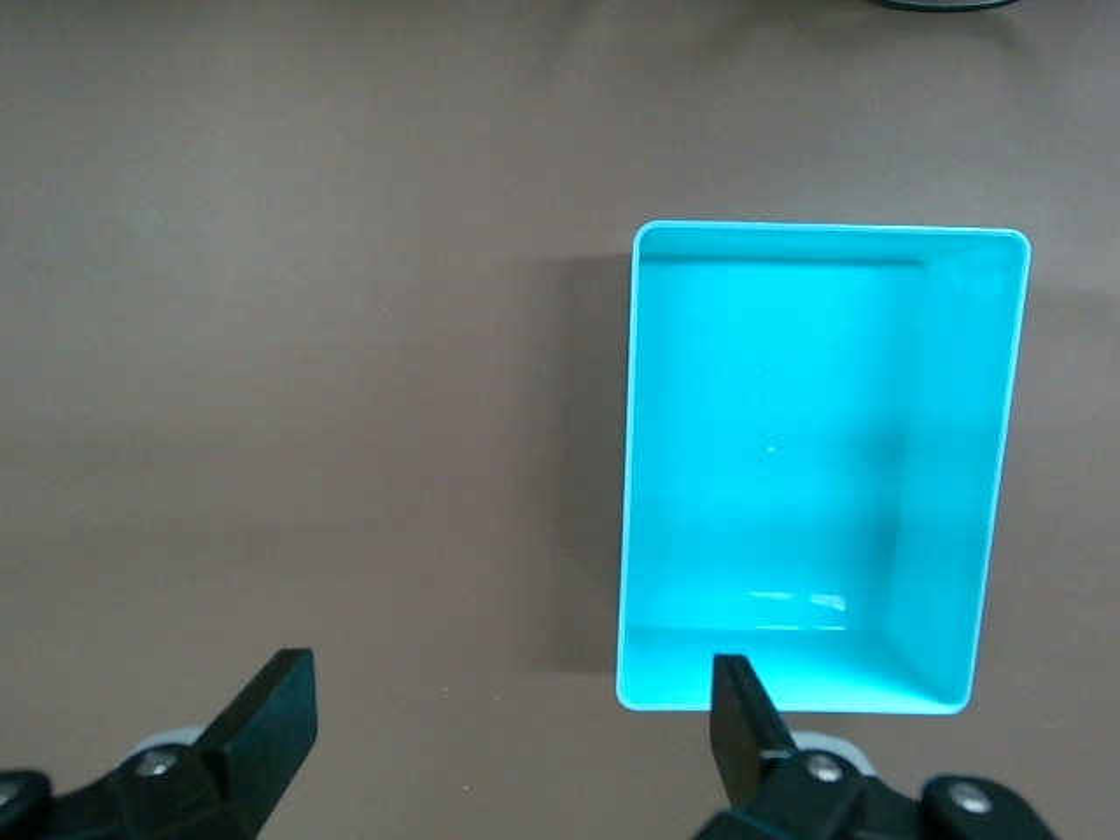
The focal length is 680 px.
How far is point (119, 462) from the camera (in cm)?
53.0
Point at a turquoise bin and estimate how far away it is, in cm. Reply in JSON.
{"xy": [823, 368], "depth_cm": 51.3}
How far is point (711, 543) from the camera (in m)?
0.54
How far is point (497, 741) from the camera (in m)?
0.57
